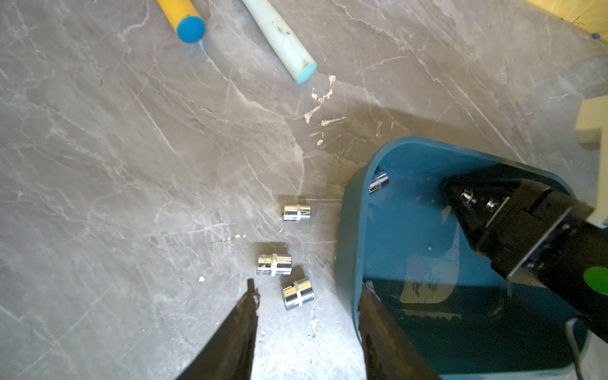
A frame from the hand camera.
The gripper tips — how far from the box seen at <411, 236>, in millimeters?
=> 173
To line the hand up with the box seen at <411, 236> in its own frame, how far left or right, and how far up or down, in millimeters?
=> 113 right and 61 down
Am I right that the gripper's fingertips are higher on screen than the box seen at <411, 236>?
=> no
